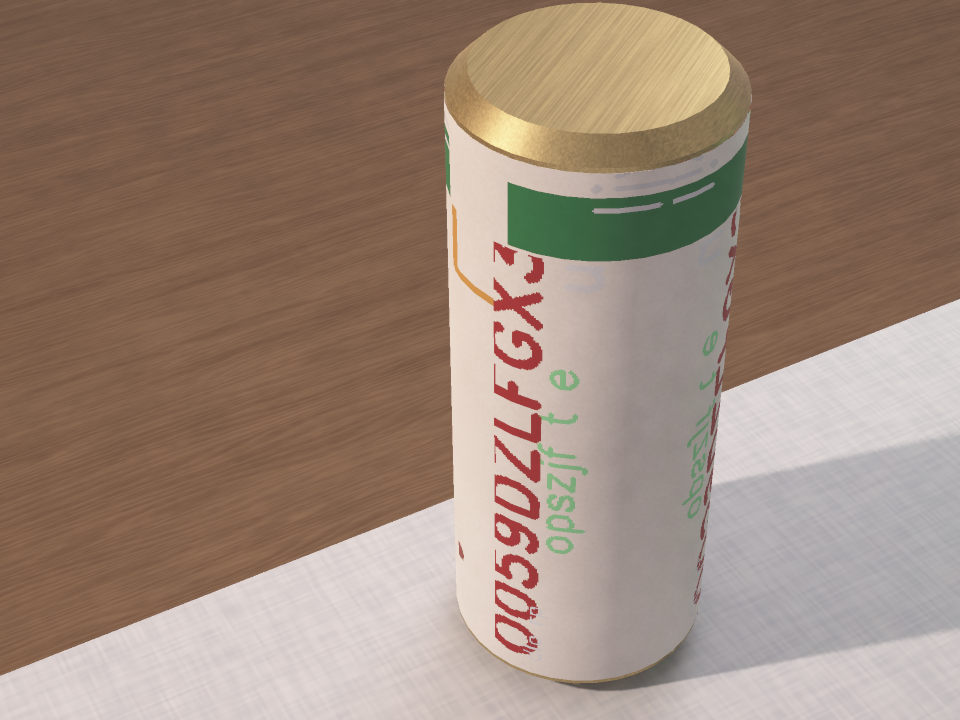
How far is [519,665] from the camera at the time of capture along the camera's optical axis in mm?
359

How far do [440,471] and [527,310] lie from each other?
1.45 m

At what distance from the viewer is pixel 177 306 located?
1964 millimetres

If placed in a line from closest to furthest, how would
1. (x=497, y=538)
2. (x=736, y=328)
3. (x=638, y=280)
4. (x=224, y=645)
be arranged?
(x=638, y=280), (x=497, y=538), (x=224, y=645), (x=736, y=328)

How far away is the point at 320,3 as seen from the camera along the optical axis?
2.53 meters

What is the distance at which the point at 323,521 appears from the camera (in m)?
1.69

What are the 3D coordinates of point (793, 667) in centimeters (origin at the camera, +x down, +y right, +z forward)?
(6.5, 6.6, 36.5)

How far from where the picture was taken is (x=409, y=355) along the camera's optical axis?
189.2 centimetres

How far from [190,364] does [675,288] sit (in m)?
1.62

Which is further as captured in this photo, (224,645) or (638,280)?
(224,645)

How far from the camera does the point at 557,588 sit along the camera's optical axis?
0.34 meters

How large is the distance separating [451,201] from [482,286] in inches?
0.63

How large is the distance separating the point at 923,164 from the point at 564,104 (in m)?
1.98

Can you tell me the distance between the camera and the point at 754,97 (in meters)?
2.31

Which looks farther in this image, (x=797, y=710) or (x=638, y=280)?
(x=797, y=710)

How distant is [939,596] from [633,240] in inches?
5.52

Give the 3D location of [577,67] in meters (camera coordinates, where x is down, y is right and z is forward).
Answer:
(-0.050, 0.017, 0.295)

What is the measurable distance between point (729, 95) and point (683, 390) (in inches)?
2.21

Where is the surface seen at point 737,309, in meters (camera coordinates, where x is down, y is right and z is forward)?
(-0.057, 0.291, 1.950)

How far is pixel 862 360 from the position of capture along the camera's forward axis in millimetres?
445

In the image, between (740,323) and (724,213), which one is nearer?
(724,213)

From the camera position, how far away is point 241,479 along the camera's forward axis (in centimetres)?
174.0

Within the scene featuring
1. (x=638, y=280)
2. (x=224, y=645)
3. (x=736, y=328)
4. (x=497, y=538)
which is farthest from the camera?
(x=736, y=328)
